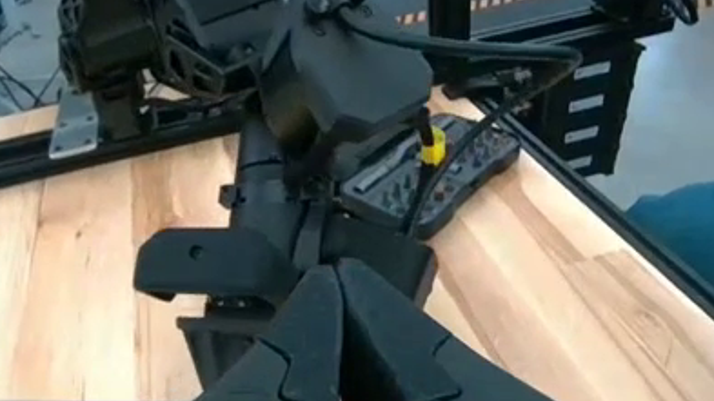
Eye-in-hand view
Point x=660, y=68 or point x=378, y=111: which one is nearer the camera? point x=378, y=111
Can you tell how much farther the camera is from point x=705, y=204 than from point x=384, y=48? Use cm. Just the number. 38.7
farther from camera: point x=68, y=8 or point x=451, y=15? point x=451, y=15
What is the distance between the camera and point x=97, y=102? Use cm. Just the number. 57.3
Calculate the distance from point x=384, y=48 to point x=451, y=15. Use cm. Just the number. 40.3
